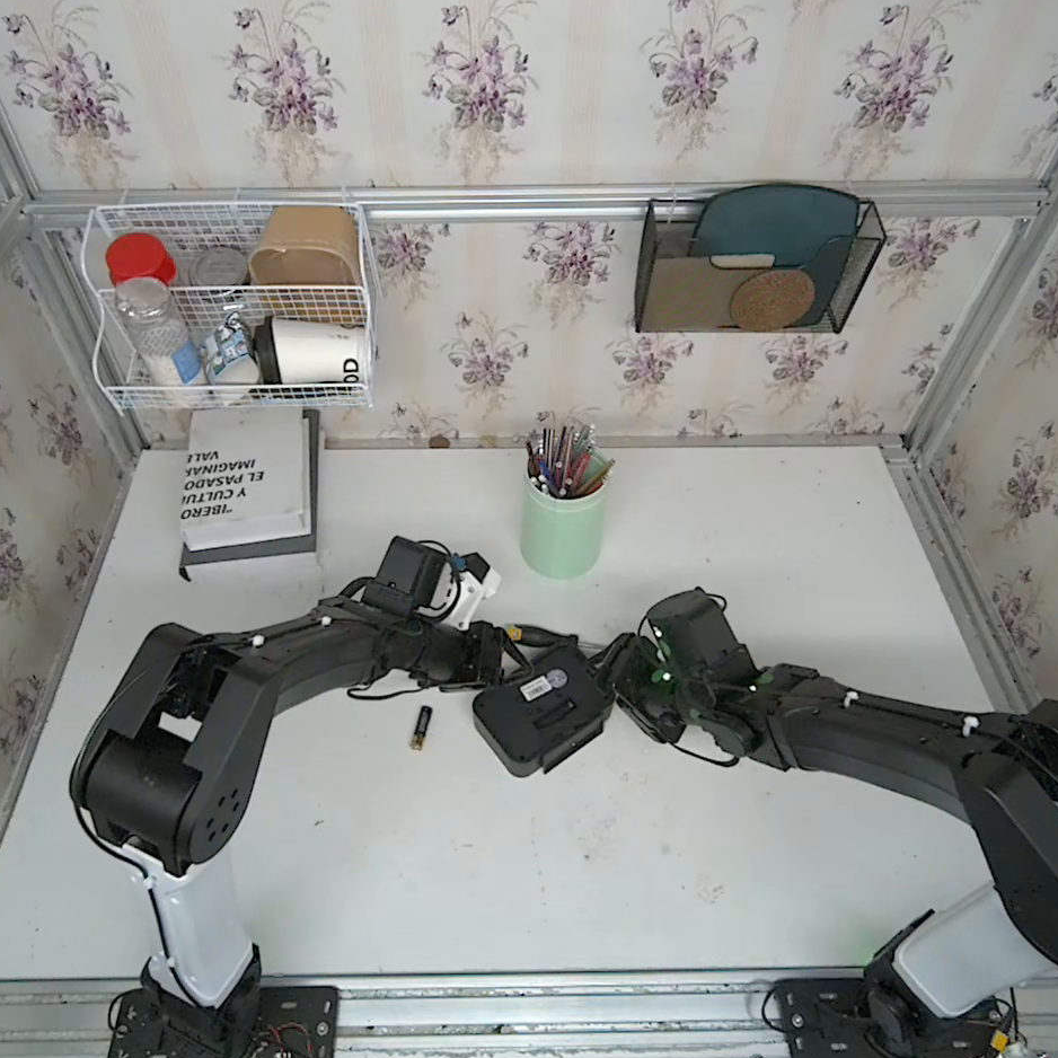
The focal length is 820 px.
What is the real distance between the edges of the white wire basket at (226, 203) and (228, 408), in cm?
23.5
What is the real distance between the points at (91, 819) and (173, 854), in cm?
6.4
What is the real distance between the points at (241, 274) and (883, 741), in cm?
79.9
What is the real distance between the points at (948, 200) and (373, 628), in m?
0.825
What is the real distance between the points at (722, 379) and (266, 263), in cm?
65.8
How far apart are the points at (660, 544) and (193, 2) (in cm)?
81.5
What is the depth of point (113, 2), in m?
0.824
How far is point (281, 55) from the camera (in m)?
0.869
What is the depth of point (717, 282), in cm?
96.8
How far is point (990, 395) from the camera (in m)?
1.130
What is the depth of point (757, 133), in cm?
94.0
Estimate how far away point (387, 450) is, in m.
1.253
